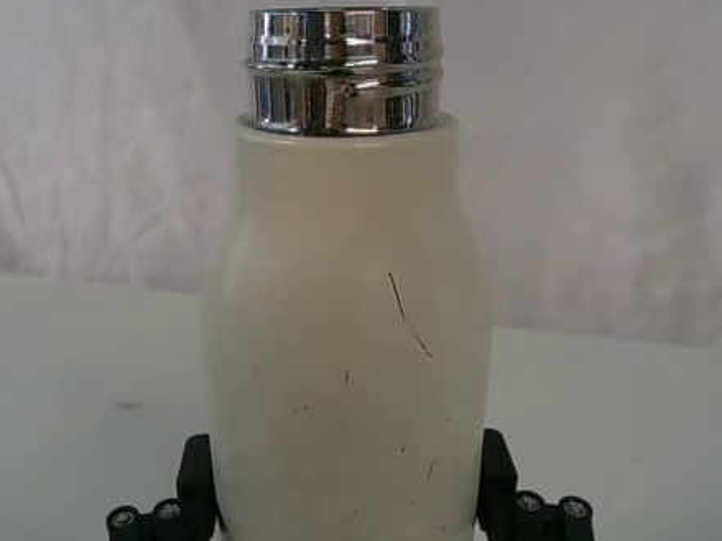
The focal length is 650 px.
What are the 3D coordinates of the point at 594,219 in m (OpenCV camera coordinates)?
(0.186, -0.041, 0.530)

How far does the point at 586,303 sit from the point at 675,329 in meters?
0.072

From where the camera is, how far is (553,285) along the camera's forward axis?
0.557 metres

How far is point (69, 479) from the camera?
13.08 inches

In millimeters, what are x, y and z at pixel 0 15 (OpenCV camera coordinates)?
(-341, -242, 576)

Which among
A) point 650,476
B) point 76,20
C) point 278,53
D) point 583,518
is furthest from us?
point 76,20

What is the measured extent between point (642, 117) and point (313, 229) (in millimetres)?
450

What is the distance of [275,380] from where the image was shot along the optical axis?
12.7 cm

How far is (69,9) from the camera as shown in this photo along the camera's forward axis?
558 mm

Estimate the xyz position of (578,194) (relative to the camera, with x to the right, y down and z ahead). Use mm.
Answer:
(172, -61, 526)

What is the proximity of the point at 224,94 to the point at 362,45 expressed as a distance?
1.546ft

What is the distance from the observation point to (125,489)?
0.327 metres

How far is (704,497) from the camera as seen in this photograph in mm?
335

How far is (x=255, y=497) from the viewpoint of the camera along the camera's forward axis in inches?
5.56

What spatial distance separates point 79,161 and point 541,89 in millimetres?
431

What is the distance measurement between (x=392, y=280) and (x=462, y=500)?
0.194 feet

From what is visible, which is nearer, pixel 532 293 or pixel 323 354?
pixel 323 354

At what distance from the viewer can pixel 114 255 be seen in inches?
25.39

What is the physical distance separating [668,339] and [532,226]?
14.7 centimetres

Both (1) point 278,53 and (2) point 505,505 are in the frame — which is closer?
(1) point 278,53

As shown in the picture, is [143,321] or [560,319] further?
[560,319]

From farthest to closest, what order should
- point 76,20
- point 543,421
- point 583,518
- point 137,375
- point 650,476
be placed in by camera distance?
point 76,20, point 137,375, point 543,421, point 650,476, point 583,518

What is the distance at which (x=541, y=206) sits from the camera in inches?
21.03
